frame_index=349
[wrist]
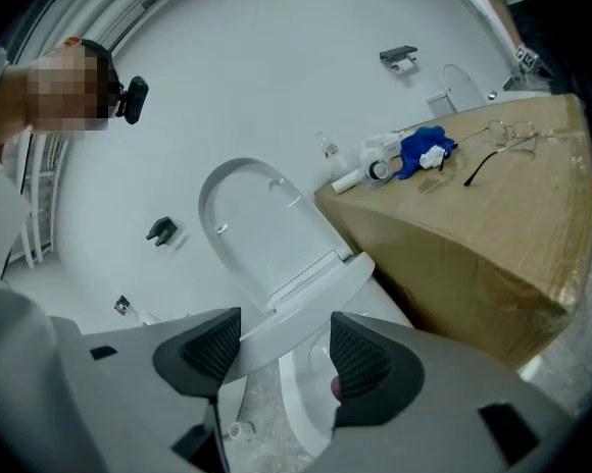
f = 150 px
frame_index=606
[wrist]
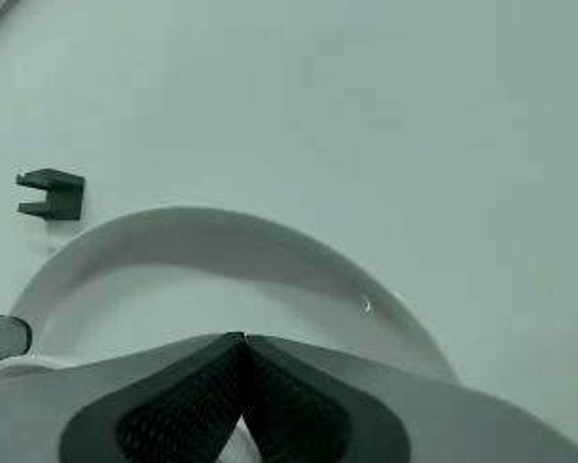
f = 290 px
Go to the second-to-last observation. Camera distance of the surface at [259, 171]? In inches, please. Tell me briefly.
About 19.7 inches from the camera.
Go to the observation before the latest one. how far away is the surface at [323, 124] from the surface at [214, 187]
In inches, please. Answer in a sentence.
I get 22.4 inches.
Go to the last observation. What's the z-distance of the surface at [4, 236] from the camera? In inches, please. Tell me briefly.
25.1 inches, roughly.
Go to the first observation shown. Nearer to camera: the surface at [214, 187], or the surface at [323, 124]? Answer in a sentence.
I'd say the surface at [214, 187].
